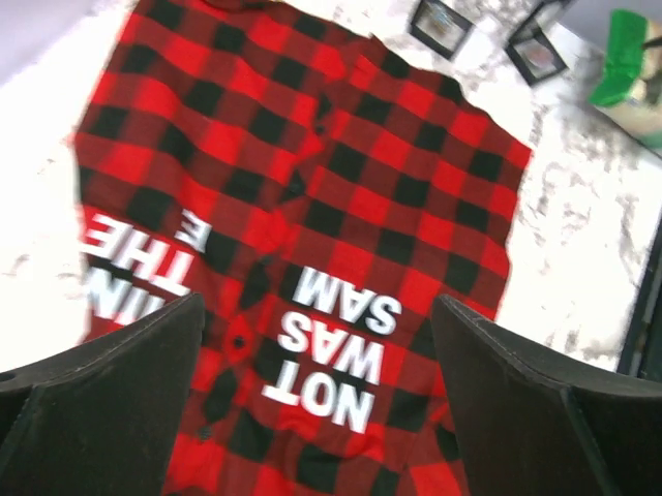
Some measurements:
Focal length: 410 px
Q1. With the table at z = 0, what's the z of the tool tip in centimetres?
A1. 25.2cm.

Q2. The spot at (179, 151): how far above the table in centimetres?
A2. 2.3cm.

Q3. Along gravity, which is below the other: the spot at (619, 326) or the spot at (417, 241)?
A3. The spot at (619, 326).

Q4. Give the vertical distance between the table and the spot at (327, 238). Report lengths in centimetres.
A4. 2.0cm.

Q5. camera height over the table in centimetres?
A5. 39.8cm.

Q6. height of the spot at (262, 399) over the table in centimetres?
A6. 1.6cm.

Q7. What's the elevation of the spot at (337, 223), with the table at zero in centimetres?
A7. 1.6cm.

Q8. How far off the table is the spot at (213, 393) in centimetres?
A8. 2.8cm.

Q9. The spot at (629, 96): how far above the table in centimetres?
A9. 6.5cm.

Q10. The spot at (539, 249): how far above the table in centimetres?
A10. 0.0cm.

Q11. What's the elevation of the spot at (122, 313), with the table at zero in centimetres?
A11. 5.1cm.

